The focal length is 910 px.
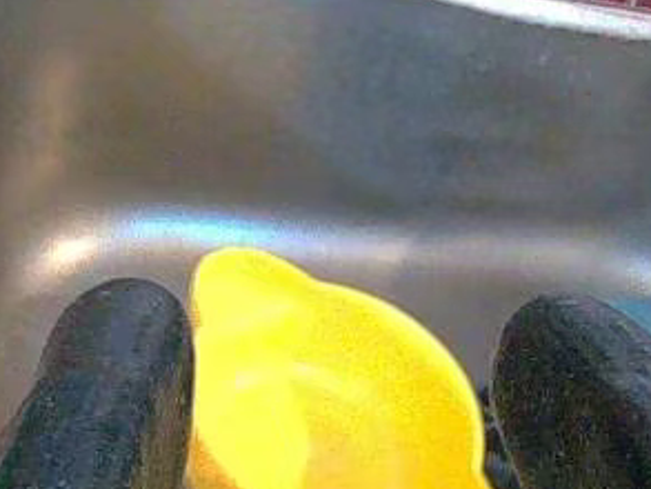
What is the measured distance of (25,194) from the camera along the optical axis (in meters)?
0.320

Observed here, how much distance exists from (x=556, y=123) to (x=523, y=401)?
327mm

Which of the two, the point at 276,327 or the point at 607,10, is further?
the point at 607,10

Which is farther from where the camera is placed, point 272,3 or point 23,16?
point 272,3

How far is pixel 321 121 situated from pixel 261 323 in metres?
0.104

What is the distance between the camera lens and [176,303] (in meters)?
0.105

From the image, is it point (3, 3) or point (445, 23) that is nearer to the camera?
point (3, 3)

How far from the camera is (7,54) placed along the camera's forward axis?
277 mm

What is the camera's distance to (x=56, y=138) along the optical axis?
322 mm

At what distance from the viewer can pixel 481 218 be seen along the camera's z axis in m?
0.441

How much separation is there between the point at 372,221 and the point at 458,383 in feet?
0.390

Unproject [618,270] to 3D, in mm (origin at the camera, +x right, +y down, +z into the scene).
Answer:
(150, 14, 466)

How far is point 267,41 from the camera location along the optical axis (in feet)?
1.145

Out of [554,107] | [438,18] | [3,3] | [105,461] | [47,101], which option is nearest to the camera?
[105,461]

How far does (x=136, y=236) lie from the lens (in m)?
0.370

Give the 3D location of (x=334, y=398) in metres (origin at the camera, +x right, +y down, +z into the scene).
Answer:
(0.003, 0.058, 0.334)

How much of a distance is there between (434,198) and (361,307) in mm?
107

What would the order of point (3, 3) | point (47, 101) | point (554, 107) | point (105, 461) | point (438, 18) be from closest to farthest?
point (105, 461)
point (3, 3)
point (47, 101)
point (438, 18)
point (554, 107)

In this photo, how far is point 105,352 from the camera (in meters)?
0.087

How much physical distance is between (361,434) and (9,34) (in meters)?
0.185

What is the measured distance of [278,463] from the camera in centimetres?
29.9

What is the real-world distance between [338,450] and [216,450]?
59 mm

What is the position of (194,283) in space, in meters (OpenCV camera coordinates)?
(-0.048, 0.014, 0.321)
